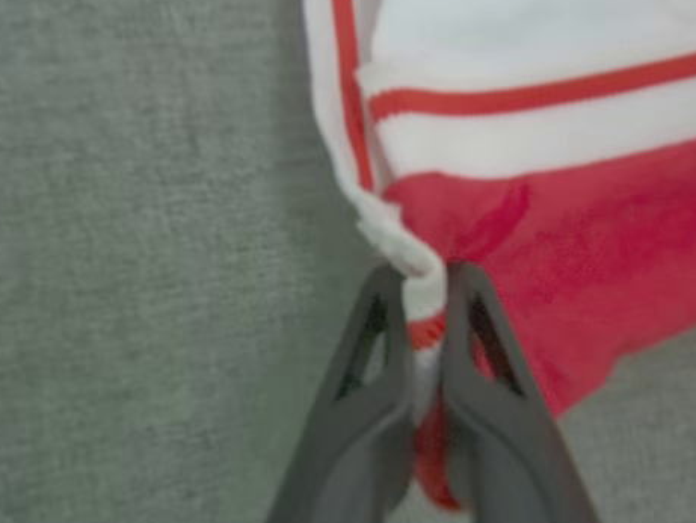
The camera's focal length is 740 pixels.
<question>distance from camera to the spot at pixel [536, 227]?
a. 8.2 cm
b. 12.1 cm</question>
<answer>b</answer>
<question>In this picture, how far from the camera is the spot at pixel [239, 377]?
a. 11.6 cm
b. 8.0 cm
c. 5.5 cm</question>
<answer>a</answer>
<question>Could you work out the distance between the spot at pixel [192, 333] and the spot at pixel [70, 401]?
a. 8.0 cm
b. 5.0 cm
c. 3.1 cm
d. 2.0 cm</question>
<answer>d</answer>
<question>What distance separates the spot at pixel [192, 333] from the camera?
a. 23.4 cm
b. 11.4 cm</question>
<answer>b</answer>
